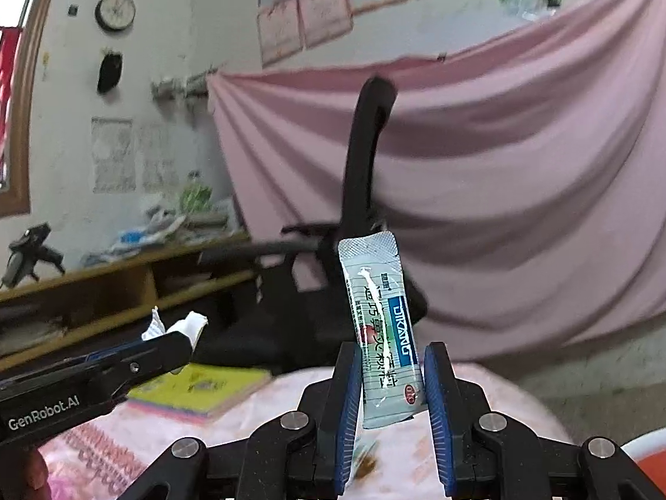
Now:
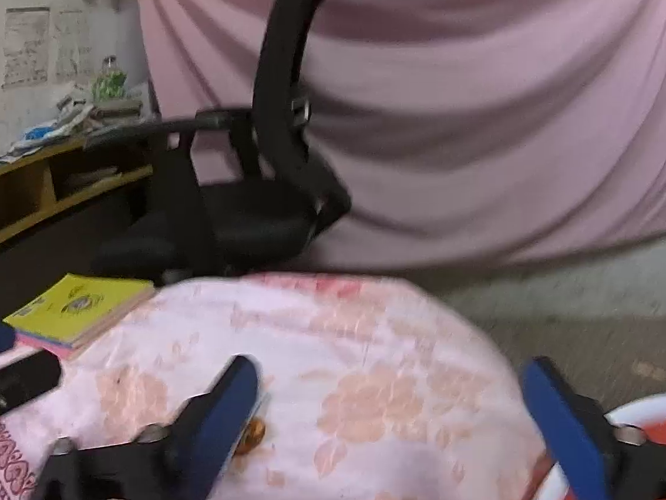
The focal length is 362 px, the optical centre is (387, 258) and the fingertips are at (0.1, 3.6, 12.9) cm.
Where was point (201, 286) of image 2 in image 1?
[317, 372]
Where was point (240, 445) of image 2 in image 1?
[358, 471]
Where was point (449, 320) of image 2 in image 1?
[509, 389]
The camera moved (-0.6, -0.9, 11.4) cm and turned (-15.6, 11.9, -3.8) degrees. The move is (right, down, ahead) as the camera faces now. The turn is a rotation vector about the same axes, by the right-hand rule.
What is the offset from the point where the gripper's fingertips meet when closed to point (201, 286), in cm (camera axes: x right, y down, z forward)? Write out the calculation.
Match in image 1: (317, 372)
Lens distortion: too large to triangulate
Depth by eye ~ 31.4 cm
Right of the camera ~ -17.8 cm
Down from the camera ~ 2.7 cm
Offset = (right, down, depth) - fingertips = (-17.8, 2.7, 31.4) - (0.1, 3.6, 12.9) = (-17.9, -0.9, 18.5) cm
Is that point where the fingertips would close? no
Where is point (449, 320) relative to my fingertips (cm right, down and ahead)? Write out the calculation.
Match in image 1: (509, 389)
Lens distortion: too large to triangulate
Depth by eye ~ 30.0 cm
Right of the camera ~ 5.2 cm
Down from the camera ~ 5.3 cm
Offset = (right, down, depth) - fingertips = (5.2, 5.3, 30.0) - (0.1, 3.6, 12.9) = (5.1, 1.7, 17.1) cm
Is that point where the fingertips would close? no
